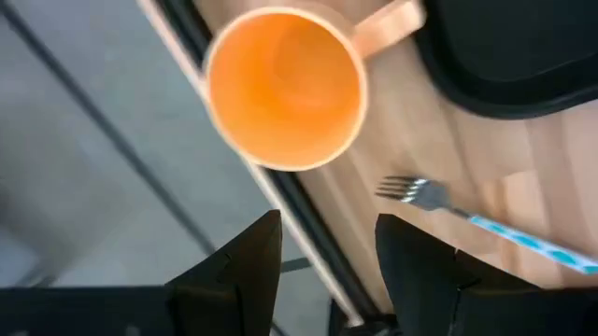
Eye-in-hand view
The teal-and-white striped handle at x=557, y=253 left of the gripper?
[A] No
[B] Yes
[A]
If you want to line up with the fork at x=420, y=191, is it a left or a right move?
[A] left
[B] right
[B]
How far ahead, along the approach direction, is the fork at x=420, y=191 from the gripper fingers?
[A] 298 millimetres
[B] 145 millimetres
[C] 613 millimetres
[B]
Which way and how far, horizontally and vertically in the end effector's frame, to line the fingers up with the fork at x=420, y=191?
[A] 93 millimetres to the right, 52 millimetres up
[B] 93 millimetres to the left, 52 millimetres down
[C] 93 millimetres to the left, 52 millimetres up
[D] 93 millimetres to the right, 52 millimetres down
[D]
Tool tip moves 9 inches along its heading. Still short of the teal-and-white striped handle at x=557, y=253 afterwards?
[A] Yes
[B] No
[B]
